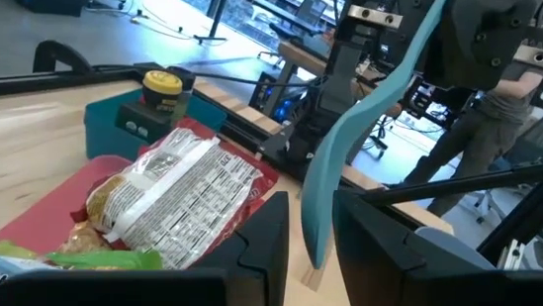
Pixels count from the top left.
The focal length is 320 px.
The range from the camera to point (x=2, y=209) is 31.1 cm.
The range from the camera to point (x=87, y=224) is 25.0 cm.
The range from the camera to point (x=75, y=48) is 262.1 cm.
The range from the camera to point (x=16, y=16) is 265.0 cm.
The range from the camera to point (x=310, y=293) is 37.3 cm.
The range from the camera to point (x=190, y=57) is 348.9 cm.
